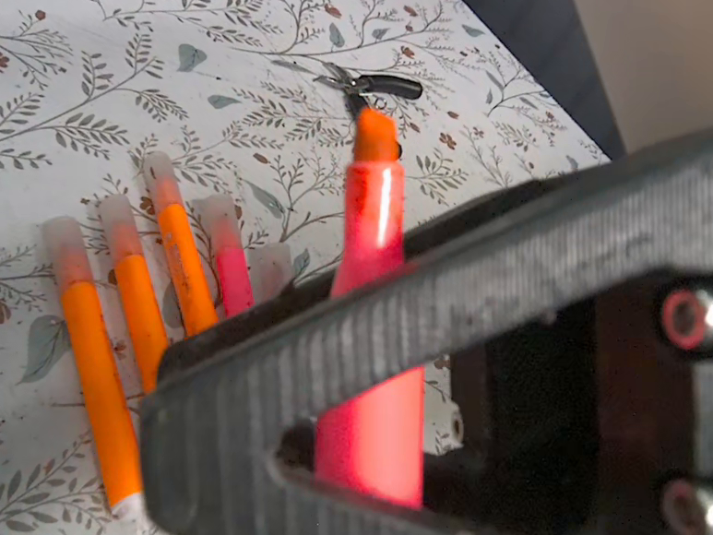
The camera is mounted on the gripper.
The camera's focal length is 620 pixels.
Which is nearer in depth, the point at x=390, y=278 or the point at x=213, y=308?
the point at x=390, y=278

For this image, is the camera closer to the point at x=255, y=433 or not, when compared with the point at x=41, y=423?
yes

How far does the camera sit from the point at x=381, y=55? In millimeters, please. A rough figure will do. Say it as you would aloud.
five hundred forty-three millimetres

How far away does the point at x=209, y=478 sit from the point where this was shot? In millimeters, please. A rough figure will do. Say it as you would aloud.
seventy-one millimetres

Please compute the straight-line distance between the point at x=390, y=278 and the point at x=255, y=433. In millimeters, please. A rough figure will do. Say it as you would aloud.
twenty-three millimetres

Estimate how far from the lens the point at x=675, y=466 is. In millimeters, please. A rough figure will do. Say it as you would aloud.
seventy-four millimetres

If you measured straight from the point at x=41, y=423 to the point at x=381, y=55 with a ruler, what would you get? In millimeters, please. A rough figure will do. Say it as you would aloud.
four hundred one millimetres

